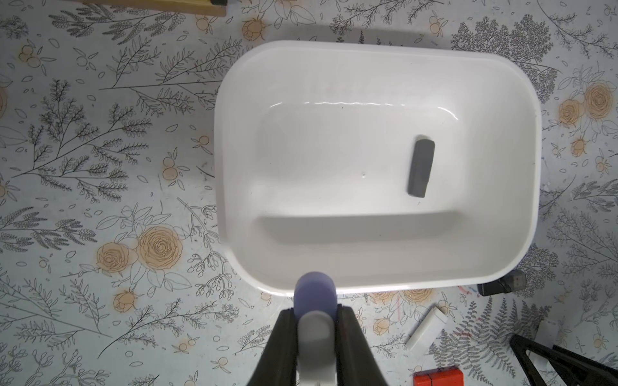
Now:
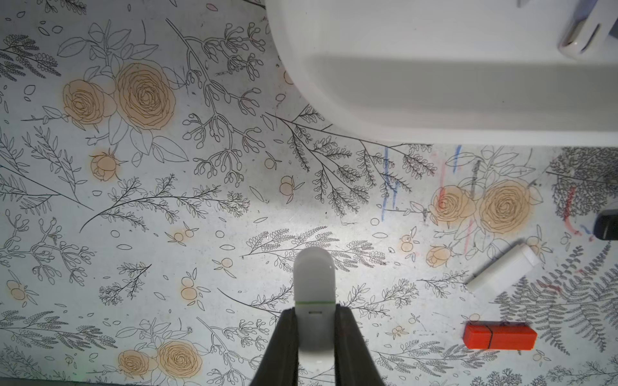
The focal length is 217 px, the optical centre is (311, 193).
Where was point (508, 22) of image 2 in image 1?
[389, 179]
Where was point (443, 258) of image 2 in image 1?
[385, 327]
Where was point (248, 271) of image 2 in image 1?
[240, 365]
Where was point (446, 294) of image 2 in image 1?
[394, 354]
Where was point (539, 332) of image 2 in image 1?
[466, 371]
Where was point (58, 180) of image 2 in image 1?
[84, 318]
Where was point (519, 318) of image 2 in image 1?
[449, 362]
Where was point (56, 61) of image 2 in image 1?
[94, 232]
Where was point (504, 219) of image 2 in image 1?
[419, 291]
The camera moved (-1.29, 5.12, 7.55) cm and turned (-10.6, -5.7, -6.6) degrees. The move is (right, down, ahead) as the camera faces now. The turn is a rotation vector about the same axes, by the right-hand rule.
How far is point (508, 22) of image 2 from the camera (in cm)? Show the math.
Same point in image 1: (389, 179)
Lens distortion: small, but non-square pixels can throw off triangulation
Depth ≈ 12.5 cm
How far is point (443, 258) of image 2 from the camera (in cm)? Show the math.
Same point in image 1: (385, 327)
Lens distortion: small, but non-square pixels can throw off triangulation
Depth ≈ 16.6 cm
